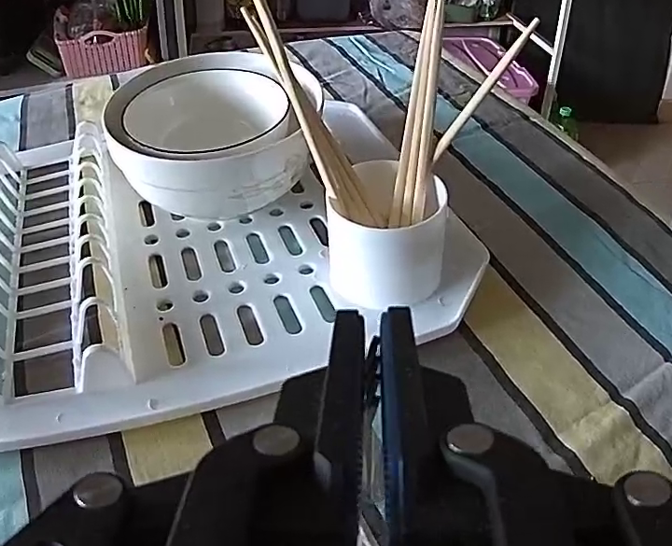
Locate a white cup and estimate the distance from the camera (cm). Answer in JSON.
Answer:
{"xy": [386, 249], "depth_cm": 30.0}

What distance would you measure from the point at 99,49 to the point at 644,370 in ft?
4.049

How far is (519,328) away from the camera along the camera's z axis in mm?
338

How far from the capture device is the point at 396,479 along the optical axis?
0.080 meters

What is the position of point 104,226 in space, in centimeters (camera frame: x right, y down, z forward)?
(-15.8, -2.7, 36.9)

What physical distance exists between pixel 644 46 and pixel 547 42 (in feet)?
1.937

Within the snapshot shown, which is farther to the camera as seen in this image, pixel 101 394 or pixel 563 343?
pixel 563 343

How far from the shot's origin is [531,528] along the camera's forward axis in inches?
2.56

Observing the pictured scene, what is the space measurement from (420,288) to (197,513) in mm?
267

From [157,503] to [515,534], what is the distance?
49 mm

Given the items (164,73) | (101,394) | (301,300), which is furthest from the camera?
(164,73)

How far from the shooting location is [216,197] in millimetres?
347

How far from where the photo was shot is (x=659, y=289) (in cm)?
35.7

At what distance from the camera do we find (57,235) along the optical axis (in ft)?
1.253

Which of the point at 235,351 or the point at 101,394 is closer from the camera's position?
the point at 101,394

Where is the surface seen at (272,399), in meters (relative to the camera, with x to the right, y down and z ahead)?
(-0.034, 0.068, 0.300)

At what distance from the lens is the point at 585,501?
72 millimetres

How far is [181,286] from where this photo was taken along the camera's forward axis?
352 millimetres
